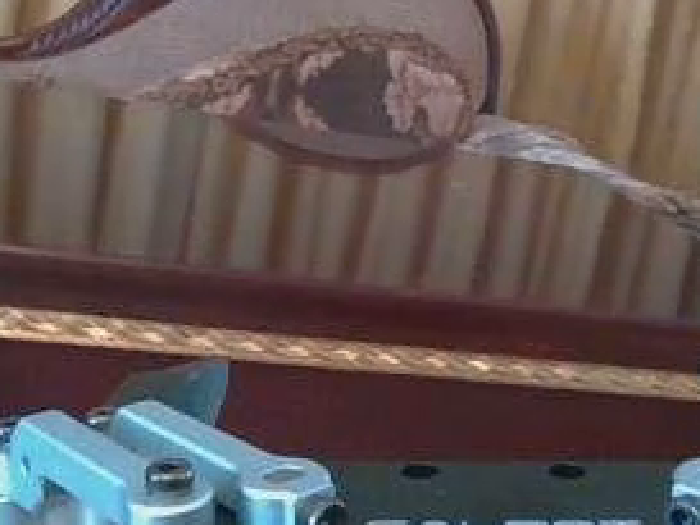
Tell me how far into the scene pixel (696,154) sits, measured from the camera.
111.5 in.

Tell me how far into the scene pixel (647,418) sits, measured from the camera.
20.0 in.

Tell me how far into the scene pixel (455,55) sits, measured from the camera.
79.0 in.

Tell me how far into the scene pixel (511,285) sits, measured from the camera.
19.9 in.

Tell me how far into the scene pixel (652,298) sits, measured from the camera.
20.8 in.

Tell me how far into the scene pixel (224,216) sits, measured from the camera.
21.2 in.

